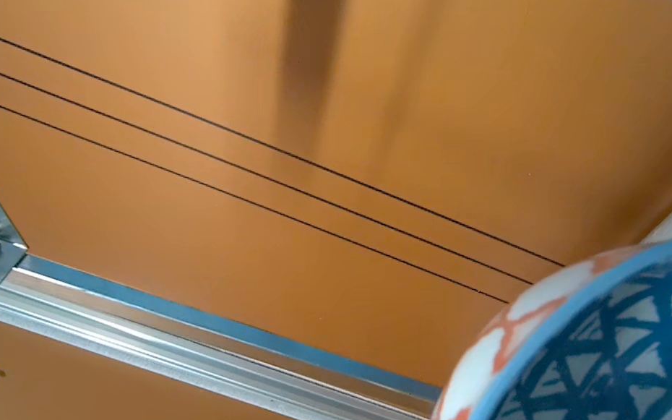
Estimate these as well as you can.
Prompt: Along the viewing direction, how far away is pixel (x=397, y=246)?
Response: approximately 43.4 cm

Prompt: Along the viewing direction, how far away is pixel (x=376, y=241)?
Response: approximately 44.0 cm

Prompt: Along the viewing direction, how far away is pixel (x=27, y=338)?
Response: approximately 72.6 cm

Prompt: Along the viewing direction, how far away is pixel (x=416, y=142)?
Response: approximately 34.8 cm

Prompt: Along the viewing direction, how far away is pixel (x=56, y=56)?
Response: approximately 41.5 cm

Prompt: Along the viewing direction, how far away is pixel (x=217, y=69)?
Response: approximately 36.8 cm

